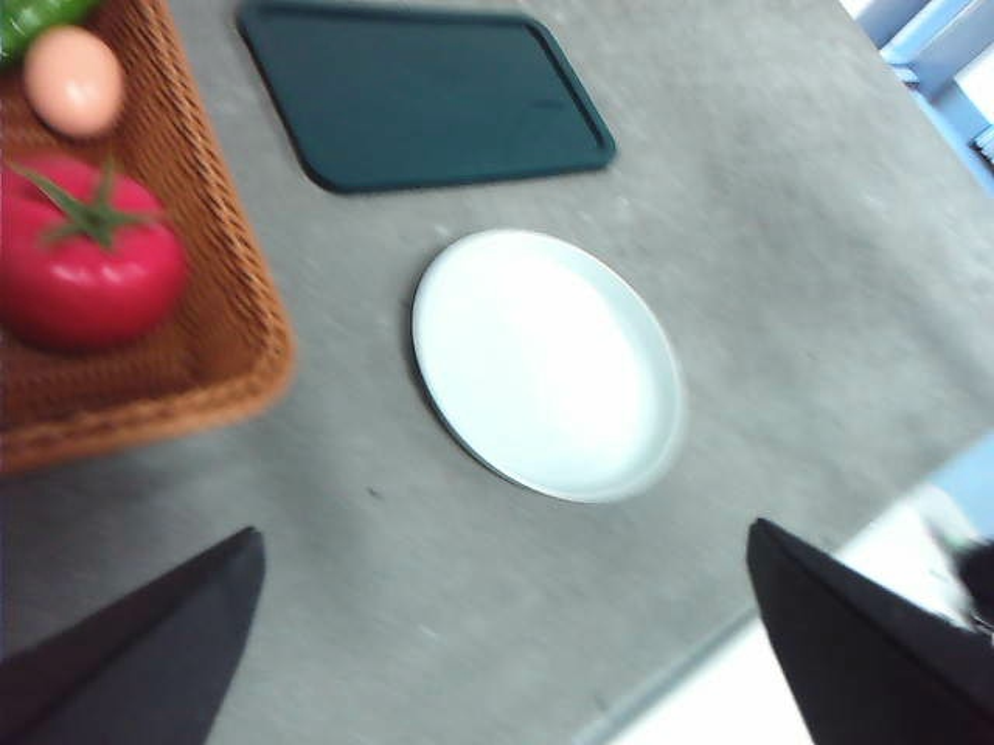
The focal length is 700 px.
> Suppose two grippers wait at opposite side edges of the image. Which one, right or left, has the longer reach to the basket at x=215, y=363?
Right
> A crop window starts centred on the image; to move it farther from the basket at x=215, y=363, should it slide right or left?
Right
